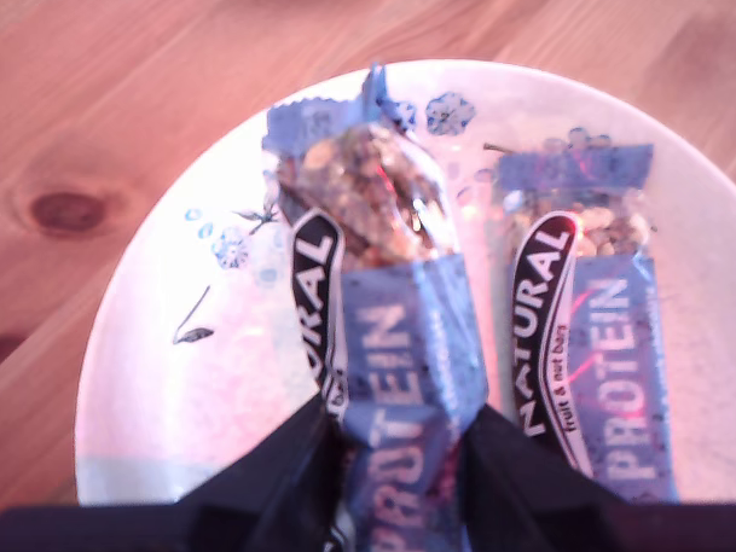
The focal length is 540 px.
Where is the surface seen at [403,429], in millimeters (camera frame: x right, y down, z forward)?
(6, 27, 94)

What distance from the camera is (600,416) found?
142mm

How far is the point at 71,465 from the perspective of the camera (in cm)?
16.3

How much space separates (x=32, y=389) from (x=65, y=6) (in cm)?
14.1

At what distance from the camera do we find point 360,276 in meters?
0.098

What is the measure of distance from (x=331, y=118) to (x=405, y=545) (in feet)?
0.255

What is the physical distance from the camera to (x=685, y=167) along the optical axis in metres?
0.158

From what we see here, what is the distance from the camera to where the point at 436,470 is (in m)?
0.094

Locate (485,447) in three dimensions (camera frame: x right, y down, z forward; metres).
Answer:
(0.021, 0.030, 0.096)

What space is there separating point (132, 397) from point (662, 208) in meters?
0.160

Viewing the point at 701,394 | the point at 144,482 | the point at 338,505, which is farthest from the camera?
the point at 701,394

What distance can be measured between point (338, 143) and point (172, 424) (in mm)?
94

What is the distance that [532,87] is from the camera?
0.163 meters

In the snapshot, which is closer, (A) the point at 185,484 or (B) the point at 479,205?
(A) the point at 185,484

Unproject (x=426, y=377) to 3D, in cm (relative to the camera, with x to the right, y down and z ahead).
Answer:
(1.0, 1.8, 9.5)

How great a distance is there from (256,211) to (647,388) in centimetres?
12.0

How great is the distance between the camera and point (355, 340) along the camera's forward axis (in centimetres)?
10.0

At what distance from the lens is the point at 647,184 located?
0.536ft

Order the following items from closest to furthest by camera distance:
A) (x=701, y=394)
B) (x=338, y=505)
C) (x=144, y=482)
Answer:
(x=338, y=505), (x=144, y=482), (x=701, y=394)

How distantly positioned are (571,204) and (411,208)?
81 mm

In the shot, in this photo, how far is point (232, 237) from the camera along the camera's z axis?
0.537 feet

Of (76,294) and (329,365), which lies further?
(76,294)
